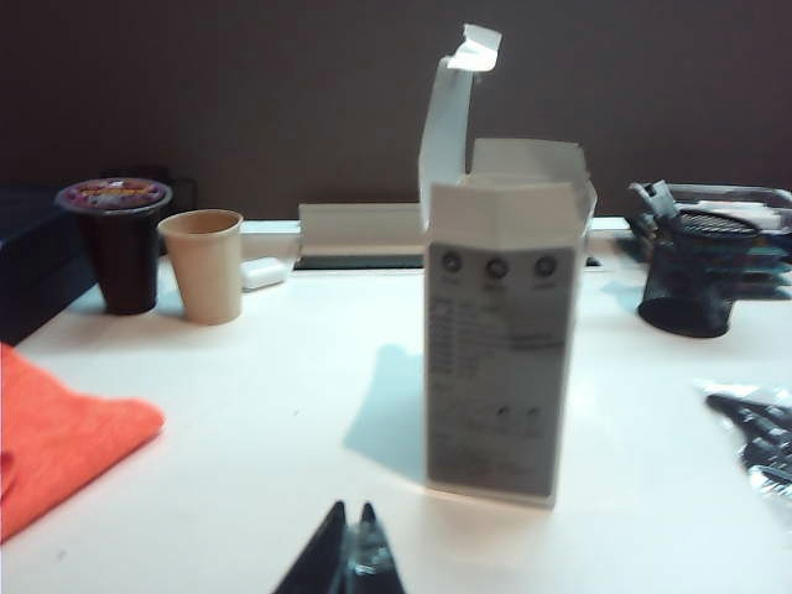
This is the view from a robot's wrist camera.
### Should the end effector go left or right so it's aligned with the mask box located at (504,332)?
I'd say right.

### I need the approach-axis distance from the fingertips to the mask box. No need to be exact.
Approx. 0.18m.

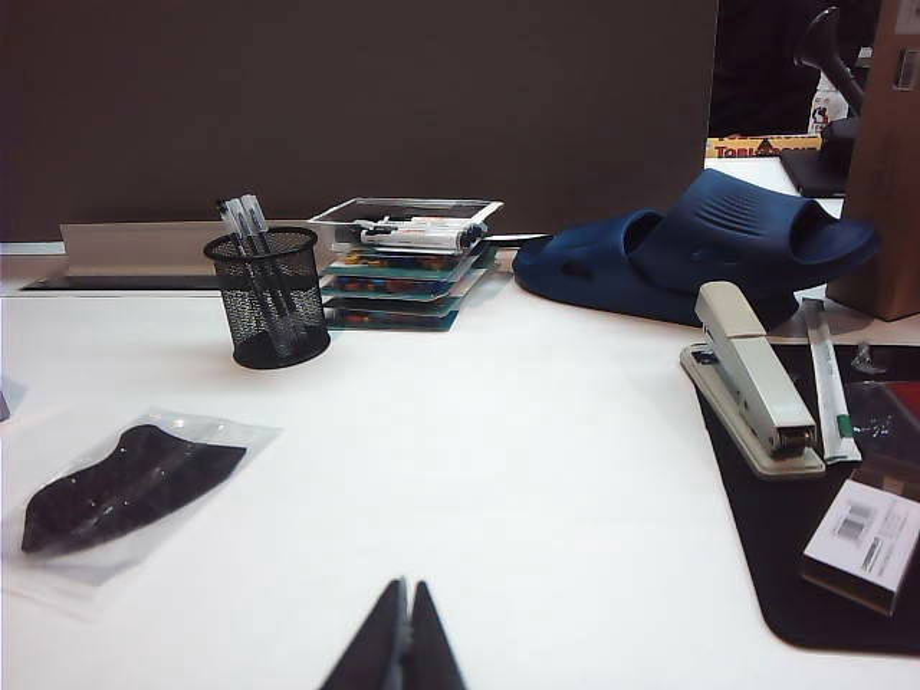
### Should the end effector go left or right so it's aligned with the mask located at (127,483)?
I'd say left.

### I need the approach-axis distance from the fingertips to the mask located at (127,483). No need to be exact.
Approx. 0.24m.

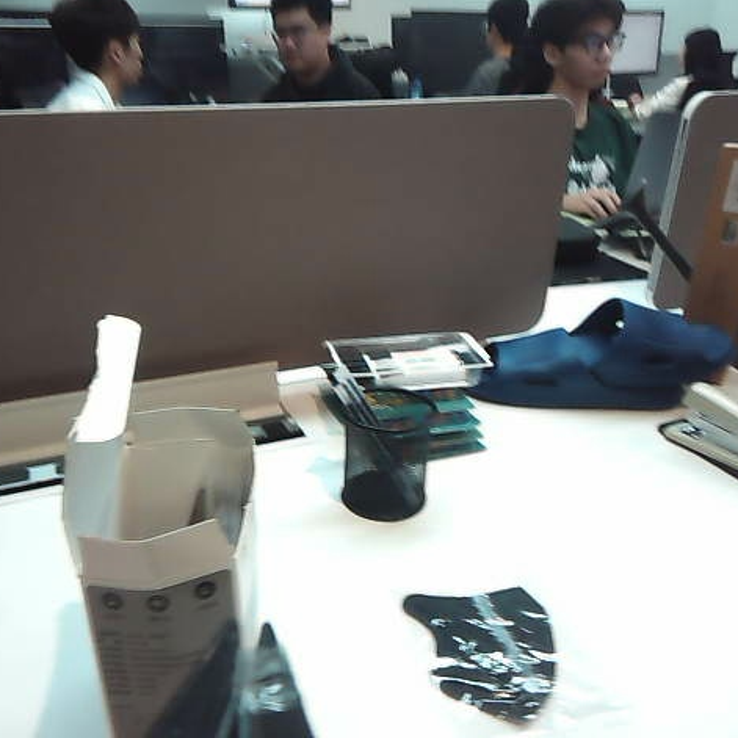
### Should the end effector go left or right so it's aligned with the mask box located at (160,567)?
I'd say left.

### I need the approach-axis distance from the fingertips to the mask box located at (160,567). No need to be exact.
Approx. 0.19m.

